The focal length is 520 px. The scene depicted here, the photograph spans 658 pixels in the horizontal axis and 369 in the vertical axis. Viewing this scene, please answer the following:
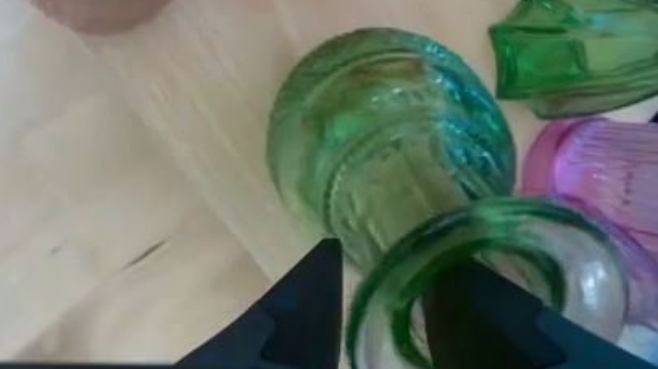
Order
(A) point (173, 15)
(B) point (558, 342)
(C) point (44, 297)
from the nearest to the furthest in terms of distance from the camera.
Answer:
(B) point (558, 342) → (A) point (173, 15) → (C) point (44, 297)

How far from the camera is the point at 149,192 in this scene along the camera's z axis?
331 millimetres

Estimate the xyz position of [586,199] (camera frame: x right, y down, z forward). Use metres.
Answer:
(0.111, 0.006, 0.225)

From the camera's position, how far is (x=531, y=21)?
9.35 inches

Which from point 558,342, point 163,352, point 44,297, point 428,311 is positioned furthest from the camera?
point 163,352

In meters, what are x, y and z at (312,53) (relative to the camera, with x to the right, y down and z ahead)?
(-0.006, -0.048, 0.189)

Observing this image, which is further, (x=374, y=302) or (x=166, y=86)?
(x=166, y=86)

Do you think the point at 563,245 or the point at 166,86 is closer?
the point at 563,245

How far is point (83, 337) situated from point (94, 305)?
0.02 m

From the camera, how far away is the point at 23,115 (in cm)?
29.2

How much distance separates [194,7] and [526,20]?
15.1 centimetres

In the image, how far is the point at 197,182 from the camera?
0.19 metres

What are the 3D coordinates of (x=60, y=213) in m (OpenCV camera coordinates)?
(-0.159, 0.017, 0.309)

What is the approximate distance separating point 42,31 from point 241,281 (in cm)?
20.0

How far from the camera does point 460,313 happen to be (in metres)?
0.08

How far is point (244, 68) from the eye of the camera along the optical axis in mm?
194

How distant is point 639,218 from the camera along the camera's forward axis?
20.2 cm

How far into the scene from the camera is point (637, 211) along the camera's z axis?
0.668 feet

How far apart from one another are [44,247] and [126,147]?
7.5cm

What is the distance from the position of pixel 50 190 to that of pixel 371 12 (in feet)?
0.71

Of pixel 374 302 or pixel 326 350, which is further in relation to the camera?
pixel 374 302

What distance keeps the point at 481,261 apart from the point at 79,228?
284 millimetres

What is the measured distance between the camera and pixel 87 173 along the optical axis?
313mm
